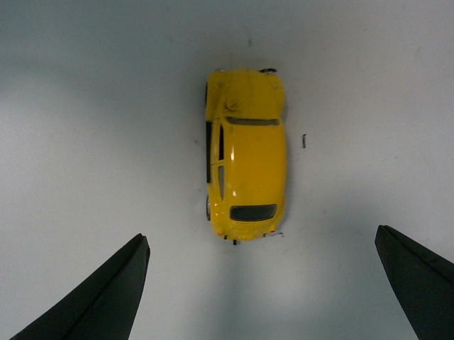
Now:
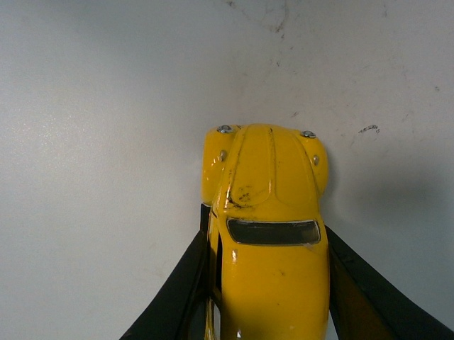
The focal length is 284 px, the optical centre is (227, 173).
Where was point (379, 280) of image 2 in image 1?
on the gripper
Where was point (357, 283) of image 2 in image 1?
on the gripper
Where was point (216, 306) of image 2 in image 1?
on the gripper
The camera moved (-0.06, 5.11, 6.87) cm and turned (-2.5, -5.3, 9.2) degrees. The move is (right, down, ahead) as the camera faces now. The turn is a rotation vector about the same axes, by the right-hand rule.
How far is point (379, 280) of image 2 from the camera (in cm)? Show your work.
Match in image 1: it moves with the camera, so can't triangulate
Depth by eye ≈ 7.1 cm
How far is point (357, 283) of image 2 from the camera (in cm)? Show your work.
Match in image 1: it moves with the camera, so can't triangulate
Depth by eye ≈ 7.0 cm
